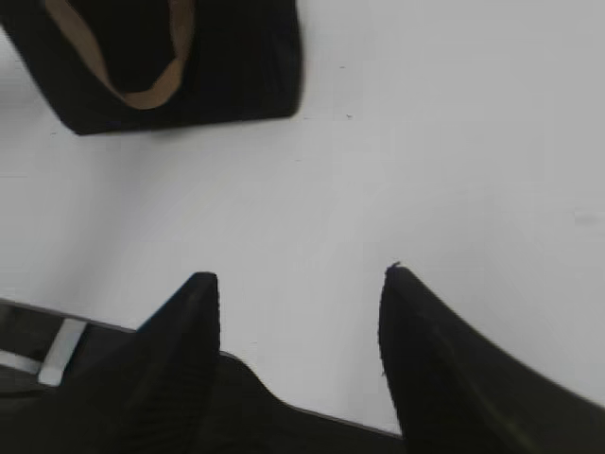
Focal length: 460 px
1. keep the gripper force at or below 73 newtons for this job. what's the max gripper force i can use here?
the limit is 73 newtons.
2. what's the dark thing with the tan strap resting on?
it's resting on the white surface.
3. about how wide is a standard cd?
a standard cd is about 12 centimeters across.
4. Next, the distance between the spot at pixel column 386, row 166 and the bag at column 237, row 57. [millimetres] Roughly is fine. Write numbers in words.
one hundred sixty-five millimetres
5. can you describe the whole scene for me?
a mostly bare white surface fills the view, with a black item that has a tan strap or handle at the top left. two dark gripper fingers poke in from the bottom, and there's a dark area with a small pale object past the surface's edge at the lower left.
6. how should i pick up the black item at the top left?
try gripping it by the tan loop that looks like a handle, and lift slowly in case it's floppy or has something inside.
